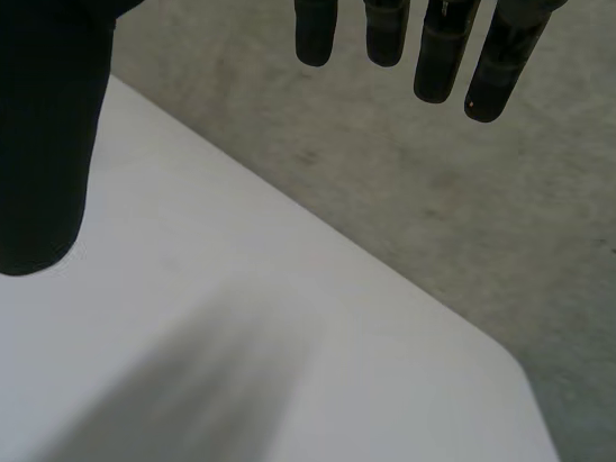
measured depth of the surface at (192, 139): 27.0 in
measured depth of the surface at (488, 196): 25.2 in
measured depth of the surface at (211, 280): 16.8 in
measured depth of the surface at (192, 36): 26.3 in
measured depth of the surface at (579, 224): 24.5 in
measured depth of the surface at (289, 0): 24.5 in
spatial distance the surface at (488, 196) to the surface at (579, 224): 5.0 in
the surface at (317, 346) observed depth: 16.5 in
